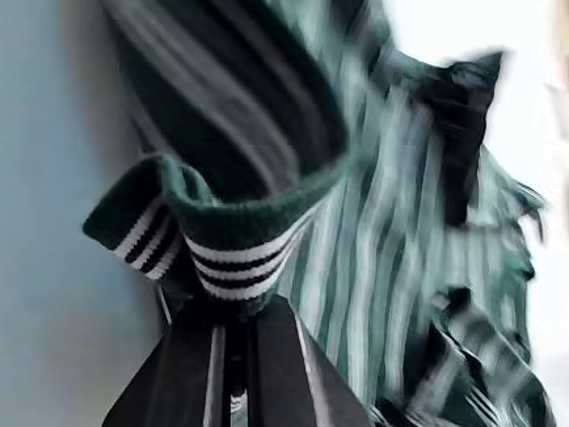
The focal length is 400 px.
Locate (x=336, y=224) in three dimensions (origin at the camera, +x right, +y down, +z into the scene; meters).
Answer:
(0.026, 0.006, 0.210)

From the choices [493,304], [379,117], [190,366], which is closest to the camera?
[190,366]

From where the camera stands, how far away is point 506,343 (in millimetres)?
281

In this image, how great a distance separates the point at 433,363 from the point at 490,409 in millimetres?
61

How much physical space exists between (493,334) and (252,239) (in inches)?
10.47

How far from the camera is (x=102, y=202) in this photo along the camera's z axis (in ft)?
0.23

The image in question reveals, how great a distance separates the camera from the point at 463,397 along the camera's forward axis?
0.23m

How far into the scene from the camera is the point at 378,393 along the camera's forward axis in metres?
0.19

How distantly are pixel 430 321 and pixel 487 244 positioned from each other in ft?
0.39

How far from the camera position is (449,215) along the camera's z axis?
296mm

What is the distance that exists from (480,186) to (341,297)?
187mm

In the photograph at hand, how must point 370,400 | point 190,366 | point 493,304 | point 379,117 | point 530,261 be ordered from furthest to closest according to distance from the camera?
point 530,261
point 493,304
point 379,117
point 370,400
point 190,366

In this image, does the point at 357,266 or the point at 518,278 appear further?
the point at 518,278

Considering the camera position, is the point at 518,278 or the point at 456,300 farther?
the point at 518,278

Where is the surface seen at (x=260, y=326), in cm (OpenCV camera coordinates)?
(-0.4, 2.1, 7.1)

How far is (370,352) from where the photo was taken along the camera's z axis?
19.7 cm

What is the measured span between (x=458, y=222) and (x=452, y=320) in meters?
0.08

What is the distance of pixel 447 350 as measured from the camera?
0.23 metres

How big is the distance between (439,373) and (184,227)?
0.21m

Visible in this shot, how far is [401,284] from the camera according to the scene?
0.749 ft

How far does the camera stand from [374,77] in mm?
255

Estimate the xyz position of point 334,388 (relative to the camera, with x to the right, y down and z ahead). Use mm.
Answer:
(8, 28, 62)

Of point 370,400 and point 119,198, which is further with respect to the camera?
point 370,400
